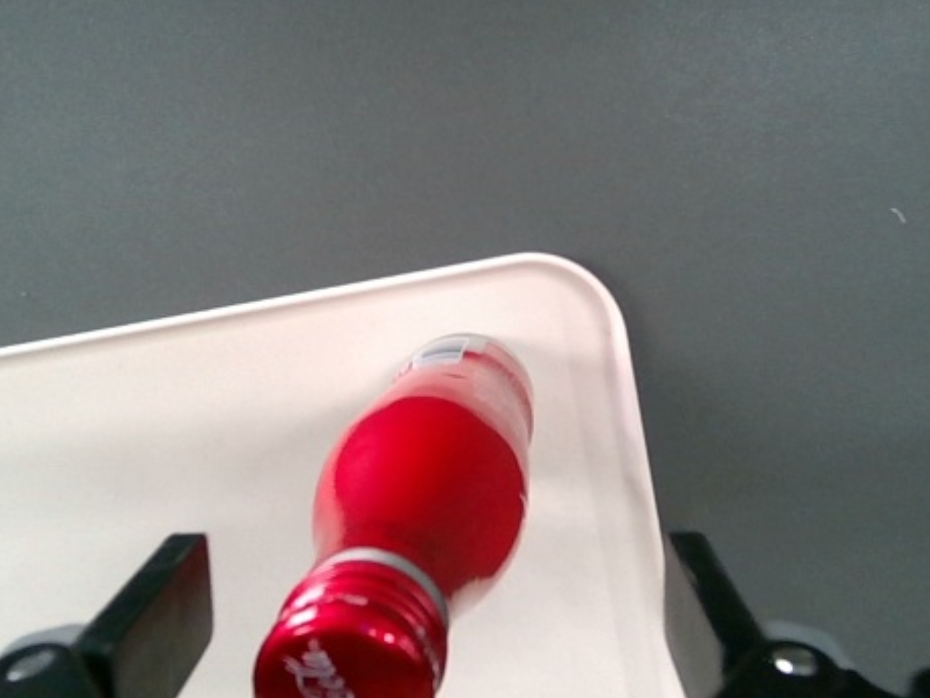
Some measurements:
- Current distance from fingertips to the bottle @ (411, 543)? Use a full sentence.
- The gap between the jaw tips and the bottle @ (411, 543) is about 11 millimeters.
